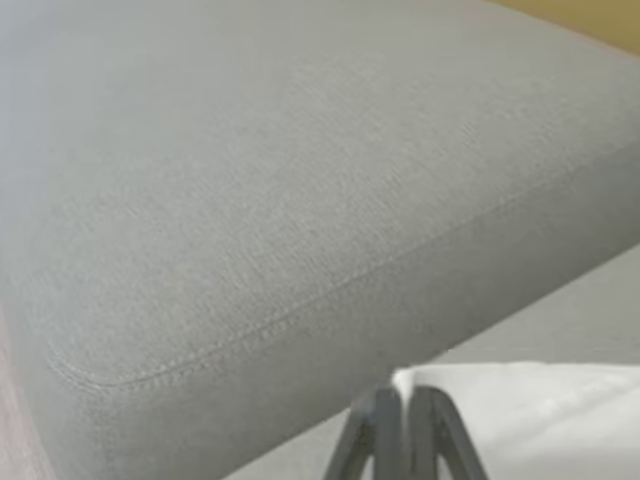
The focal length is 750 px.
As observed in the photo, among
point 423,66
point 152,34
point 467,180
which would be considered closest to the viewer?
point 467,180

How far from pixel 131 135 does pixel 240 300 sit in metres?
0.257

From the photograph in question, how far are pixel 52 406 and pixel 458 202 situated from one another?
30.6 centimetres

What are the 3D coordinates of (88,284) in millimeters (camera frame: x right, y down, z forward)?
(-159, 32, 531)

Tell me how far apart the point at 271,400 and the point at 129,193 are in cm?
21.6

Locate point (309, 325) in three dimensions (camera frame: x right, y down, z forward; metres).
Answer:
(-0.008, 0.056, 0.486)

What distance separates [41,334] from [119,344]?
70 mm

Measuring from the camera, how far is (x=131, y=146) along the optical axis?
65.9 cm

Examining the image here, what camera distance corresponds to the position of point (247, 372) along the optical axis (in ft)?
1.560

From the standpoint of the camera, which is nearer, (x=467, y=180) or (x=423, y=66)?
(x=467, y=180)

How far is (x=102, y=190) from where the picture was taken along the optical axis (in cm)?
61.4

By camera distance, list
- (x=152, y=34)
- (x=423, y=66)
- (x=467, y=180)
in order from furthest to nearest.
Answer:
(x=152, y=34), (x=423, y=66), (x=467, y=180)

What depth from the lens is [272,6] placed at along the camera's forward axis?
881 millimetres

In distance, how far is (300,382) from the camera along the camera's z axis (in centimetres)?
48.2

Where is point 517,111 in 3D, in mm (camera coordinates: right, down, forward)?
(155, -101, 585)

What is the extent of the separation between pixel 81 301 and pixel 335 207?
0.601 ft

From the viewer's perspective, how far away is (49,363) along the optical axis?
1.651 ft

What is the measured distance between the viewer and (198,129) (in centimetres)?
65.5

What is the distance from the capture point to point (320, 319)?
489 mm

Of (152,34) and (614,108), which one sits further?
(152,34)

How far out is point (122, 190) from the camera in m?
0.605

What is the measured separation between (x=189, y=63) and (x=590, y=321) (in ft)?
1.808
